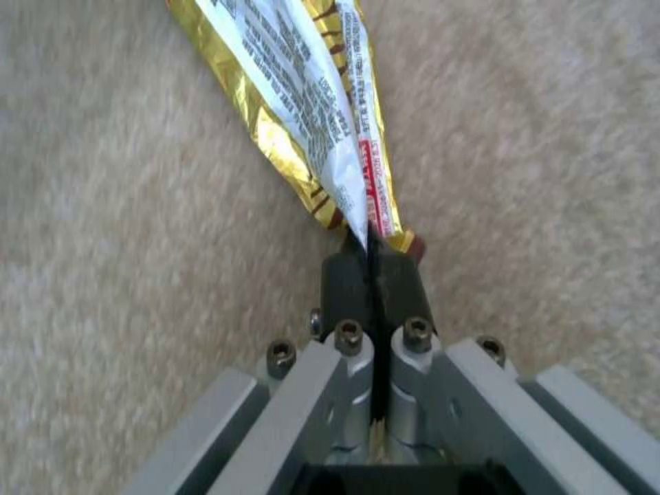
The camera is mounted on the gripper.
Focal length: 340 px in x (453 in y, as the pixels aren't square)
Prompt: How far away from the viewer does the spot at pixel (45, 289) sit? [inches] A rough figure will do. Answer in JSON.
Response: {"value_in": 5}

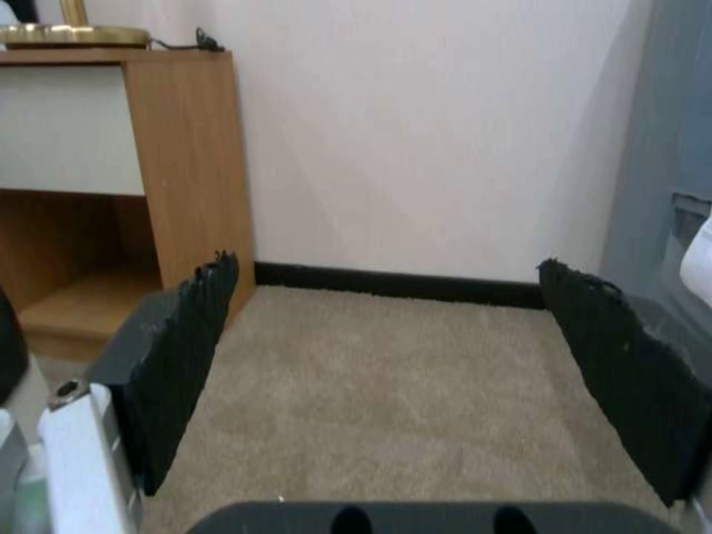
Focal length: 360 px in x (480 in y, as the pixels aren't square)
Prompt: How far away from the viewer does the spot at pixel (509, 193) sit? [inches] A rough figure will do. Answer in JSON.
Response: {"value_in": 31}

